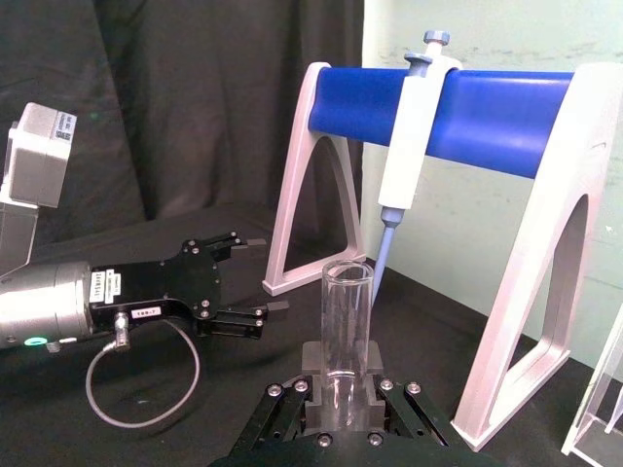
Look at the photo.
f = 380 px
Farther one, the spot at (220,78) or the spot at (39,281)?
spot at (220,78)
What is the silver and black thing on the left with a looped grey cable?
Another robot arm with a gripper
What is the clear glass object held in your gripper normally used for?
Holding liquid samples
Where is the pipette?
The pipette is hanging on the blue bar of the stand.
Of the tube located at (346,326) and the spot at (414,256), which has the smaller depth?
tube located at (346,326)
